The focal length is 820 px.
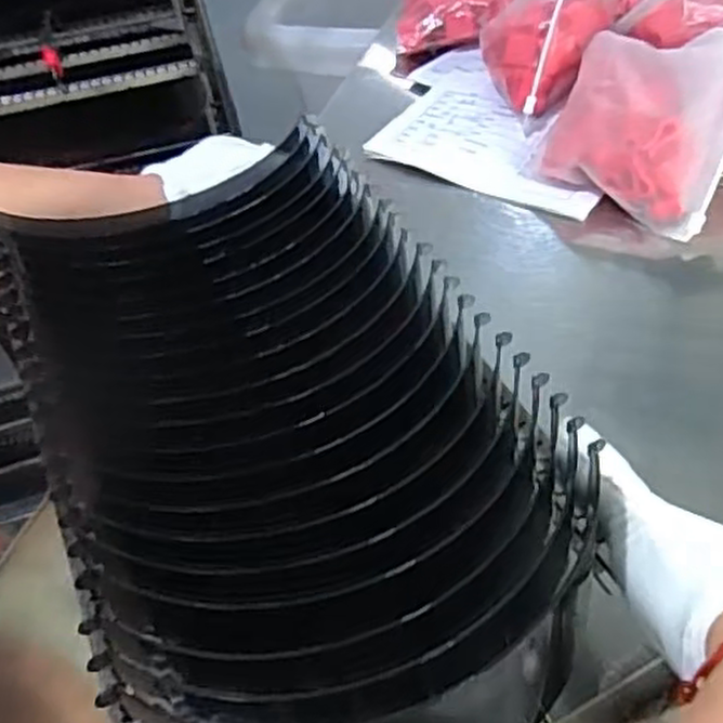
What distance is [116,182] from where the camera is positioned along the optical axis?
0.44 m

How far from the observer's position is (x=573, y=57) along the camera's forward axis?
570 millimetres

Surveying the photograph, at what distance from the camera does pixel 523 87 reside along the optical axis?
1.879 feet

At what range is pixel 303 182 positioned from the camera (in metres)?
0.37

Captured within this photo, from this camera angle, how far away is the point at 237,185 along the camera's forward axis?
0.38 metres

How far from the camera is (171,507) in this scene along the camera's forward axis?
293 mm

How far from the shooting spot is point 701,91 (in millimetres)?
479

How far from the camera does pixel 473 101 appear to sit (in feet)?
2.01

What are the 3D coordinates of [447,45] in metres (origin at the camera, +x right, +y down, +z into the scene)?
(0.076, -0.267, 0.674)

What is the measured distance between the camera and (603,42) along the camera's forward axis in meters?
0.56
